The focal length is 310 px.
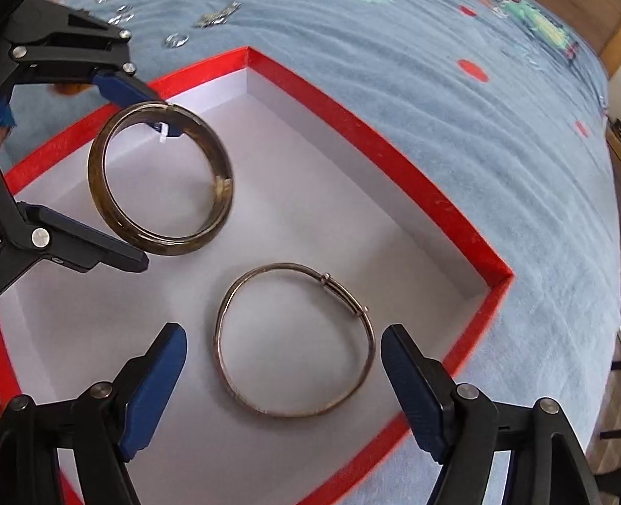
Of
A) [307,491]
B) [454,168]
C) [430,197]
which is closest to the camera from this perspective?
[307,491]

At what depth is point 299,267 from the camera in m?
0.143

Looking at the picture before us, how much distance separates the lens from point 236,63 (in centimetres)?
16.7

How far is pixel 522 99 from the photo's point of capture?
0.308 metres

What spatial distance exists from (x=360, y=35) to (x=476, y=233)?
25.6cm

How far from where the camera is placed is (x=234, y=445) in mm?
108

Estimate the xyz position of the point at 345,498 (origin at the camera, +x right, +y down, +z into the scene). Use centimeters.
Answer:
(1.7, 10.4, 10.1)

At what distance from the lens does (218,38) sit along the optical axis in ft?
0.704

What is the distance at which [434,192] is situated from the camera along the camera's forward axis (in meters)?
0.132

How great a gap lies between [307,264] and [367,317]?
0.037m

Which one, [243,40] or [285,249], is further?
[243,40]

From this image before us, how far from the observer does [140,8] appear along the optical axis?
232 millimetres

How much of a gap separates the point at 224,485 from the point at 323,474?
0.041 m

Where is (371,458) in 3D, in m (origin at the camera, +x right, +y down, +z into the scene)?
(0.022, 0.069, 0.087)

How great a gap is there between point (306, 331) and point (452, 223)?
0.082 metres

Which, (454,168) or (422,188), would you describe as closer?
(422,188)

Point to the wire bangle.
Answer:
(294, 340)

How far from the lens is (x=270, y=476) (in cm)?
10.4
